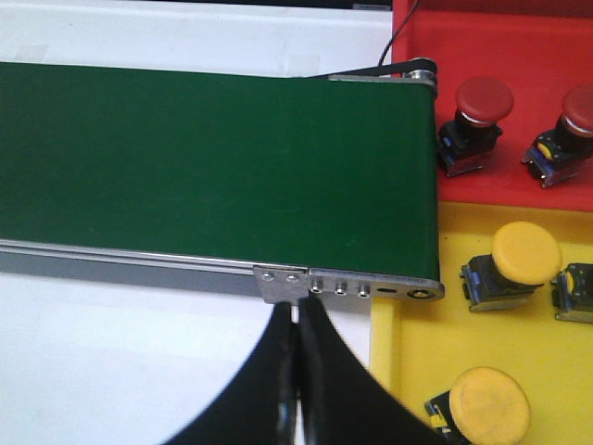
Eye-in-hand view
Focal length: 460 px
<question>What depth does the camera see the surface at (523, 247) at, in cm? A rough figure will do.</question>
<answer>26 centimeters</answer>
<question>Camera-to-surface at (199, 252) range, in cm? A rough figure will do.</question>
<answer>28 centimeters</answer>
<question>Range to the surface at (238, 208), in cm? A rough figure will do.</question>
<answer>29 centimeters</answer>
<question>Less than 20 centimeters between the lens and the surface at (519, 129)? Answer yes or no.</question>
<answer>no</answer>
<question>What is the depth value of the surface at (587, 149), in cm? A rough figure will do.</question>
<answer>33 centimeters</answer>
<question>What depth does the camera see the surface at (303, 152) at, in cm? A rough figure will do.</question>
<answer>31 centimeters</answer>
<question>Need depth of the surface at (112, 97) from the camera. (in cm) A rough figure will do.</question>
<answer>34 centimeters</answer>
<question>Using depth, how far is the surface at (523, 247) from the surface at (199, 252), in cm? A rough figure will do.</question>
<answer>19 centimeters</answer>
